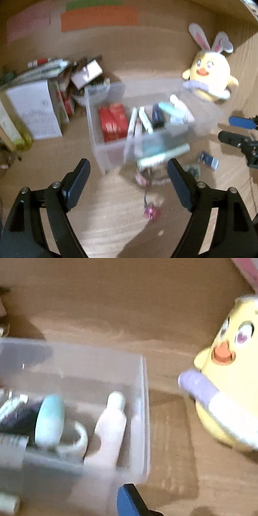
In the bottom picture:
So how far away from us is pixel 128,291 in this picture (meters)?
0.335 m
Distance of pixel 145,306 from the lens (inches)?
13.5 in
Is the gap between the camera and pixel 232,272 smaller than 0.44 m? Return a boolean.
True
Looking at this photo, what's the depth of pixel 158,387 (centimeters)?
37.3 cm
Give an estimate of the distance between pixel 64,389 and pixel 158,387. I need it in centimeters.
14.4 cm
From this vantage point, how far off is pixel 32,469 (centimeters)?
14.8 cm
